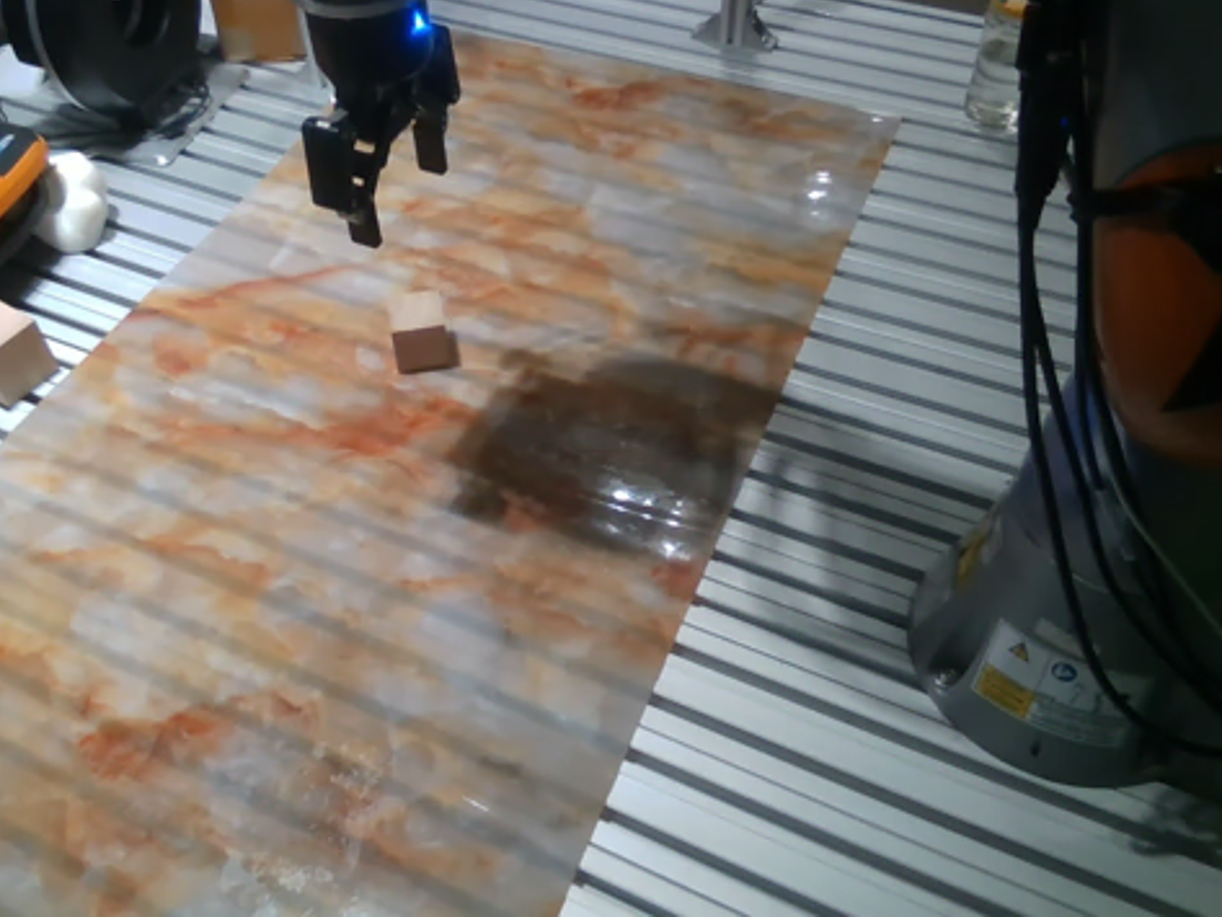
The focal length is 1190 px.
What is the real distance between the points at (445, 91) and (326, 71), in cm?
11.8
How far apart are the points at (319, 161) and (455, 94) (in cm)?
14.0
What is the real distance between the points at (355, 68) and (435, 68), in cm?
10.9
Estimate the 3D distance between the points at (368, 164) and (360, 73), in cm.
6.1
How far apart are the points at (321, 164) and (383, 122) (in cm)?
5.0
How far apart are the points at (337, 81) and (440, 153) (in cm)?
12.8
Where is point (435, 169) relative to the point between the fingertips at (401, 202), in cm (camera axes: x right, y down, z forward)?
2.1, -2.9, 2.3
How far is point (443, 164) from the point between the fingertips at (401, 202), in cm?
4.4
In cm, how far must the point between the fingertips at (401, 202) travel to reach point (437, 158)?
4.4
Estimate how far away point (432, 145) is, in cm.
84.0
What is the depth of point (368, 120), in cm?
74.3
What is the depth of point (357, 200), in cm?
76.5
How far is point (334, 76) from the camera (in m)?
0.725
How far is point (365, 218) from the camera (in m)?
0.783
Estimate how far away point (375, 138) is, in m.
0.754
